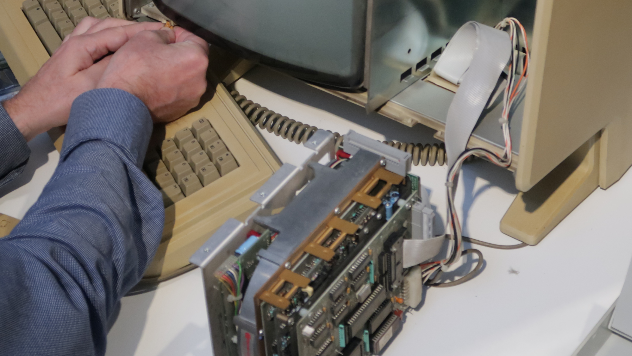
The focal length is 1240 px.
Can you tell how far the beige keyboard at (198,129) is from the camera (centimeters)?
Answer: about 120.2 centimetres
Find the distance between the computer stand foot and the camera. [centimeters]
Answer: about 114.2 centimetres
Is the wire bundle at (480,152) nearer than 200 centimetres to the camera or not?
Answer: yes
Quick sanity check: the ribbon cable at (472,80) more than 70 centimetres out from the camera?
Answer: yes
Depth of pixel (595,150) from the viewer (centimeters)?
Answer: about 113.8 centimetres
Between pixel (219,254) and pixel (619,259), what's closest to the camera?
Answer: pixel (219,254)
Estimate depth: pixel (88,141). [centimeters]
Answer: about 112.1 centimetres
